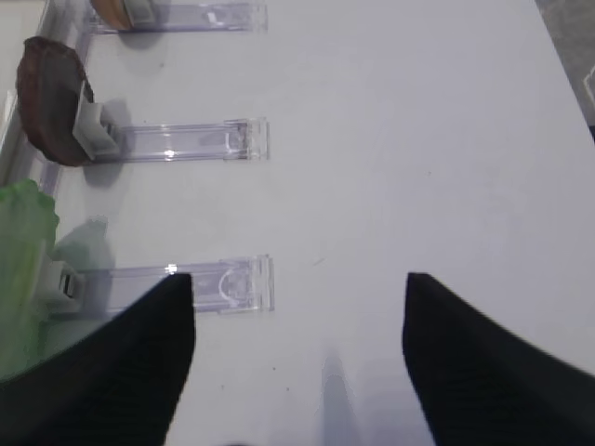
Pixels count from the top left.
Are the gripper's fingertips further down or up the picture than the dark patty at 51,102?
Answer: Down
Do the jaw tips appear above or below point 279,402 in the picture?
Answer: Above
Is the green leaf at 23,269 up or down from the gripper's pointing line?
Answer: down
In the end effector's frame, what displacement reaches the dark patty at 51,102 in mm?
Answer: 162 to the left / 22 up / 202 forward
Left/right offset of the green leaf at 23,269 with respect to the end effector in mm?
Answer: 156 to the left
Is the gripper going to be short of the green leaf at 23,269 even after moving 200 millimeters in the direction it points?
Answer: No
